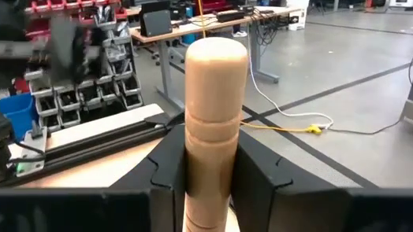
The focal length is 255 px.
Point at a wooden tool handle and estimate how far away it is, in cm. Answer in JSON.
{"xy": [216, 115], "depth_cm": 7.4}
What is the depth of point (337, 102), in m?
2.34
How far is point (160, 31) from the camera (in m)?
2.17
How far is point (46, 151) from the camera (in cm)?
57.0
